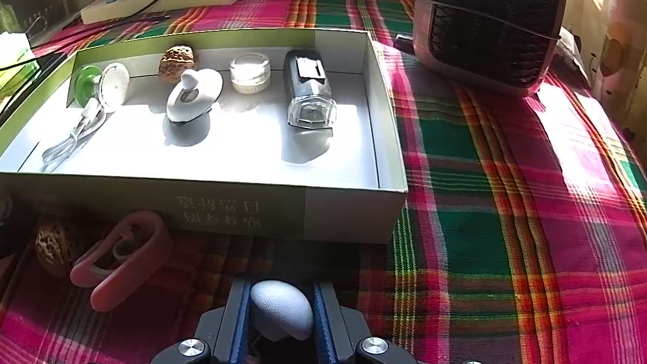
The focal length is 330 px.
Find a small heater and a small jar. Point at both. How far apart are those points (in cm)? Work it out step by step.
Small heater: pixel (491, 5), depth ≈ 16.4 cm
Small jar: pixel (249, 73), depth ≈ 20.5 cm
Offset across the image ≈ 17.3 cm
Depth offset = 20.5 - 16.4 = 4.1 cm
Distance = √(offset across the image² + depth offset²) = √(17.3² + 4.1²) = 17.8 cm
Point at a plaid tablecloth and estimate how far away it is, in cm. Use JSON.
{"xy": [524, 243], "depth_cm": 13.3}
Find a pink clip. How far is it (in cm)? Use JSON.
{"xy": [124, 259], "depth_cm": 12.5}
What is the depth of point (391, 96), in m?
0.212
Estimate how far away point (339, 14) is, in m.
0.326
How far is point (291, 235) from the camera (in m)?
0.139
